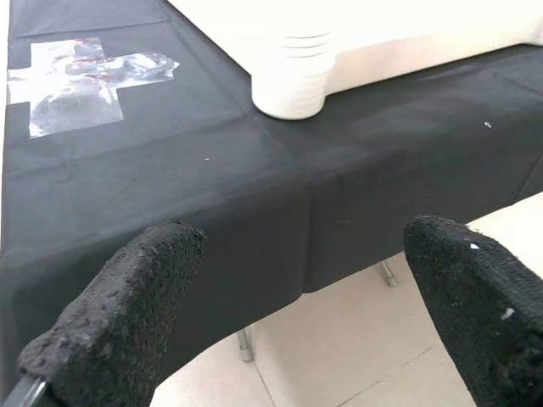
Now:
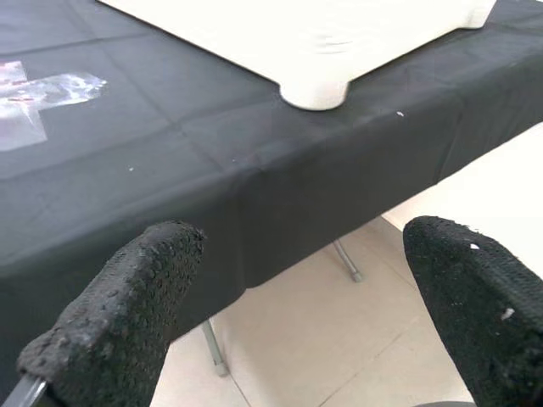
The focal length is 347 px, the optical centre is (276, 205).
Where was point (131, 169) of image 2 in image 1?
[206, 158]
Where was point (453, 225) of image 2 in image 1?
on the gripper
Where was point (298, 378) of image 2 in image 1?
[320, 375]
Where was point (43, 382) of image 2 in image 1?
on the gripper
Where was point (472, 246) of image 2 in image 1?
on the gripper
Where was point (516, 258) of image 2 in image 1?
on the gripper
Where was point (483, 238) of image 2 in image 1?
on the gripper
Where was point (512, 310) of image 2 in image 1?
on the gripper
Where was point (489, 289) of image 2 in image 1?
on the gripper
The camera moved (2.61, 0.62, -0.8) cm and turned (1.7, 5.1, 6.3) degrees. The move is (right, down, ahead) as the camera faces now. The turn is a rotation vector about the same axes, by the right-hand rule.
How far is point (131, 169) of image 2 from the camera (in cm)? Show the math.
Same point in image 1: (206, 158)
Lens distortion: small
With the camera's turn undone = (206, 158) rotated by (-1.7, -5.1, -6.3) degrees = (169, 177)
Parallax in x = 169 − 131 = 38 px
Pixels from centre = 169 − 276 = -107 px
Depth = (focal length × move right − pixels from centre × move ahead) / parallax = (347 × 2.61 − (-107) × (-0.8)) / 38 = (905.67 − 85.6) / 38 = 820.07 / 38 = 21.6 cm
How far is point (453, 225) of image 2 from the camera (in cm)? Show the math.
Same point in image 1: it moves with the camera, so can't triangulate
Depth ≈ 8.8 cm
